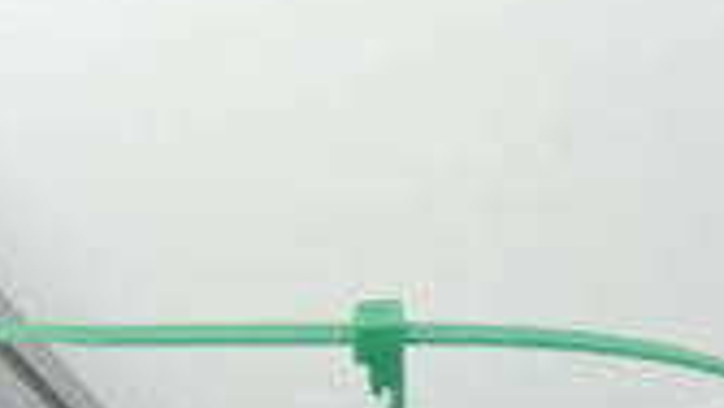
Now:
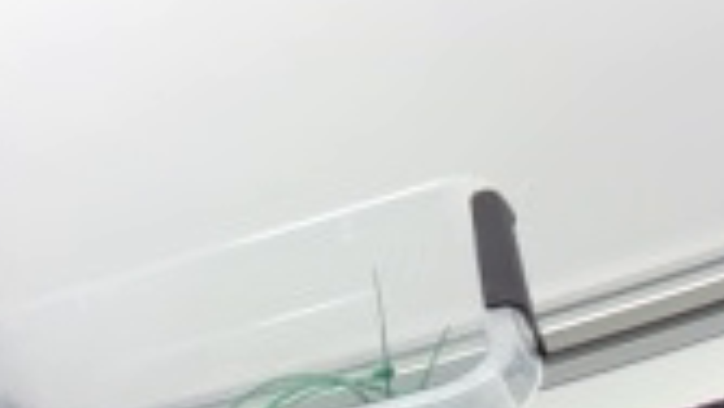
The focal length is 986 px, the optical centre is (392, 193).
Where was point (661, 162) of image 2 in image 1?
out of view
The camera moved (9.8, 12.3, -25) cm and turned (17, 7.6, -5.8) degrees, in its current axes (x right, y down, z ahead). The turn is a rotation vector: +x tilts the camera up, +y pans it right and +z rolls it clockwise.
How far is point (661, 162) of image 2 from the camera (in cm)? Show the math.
Match in image 1: out of view, so can't triangulate
Depth ≈ 58.3 cm
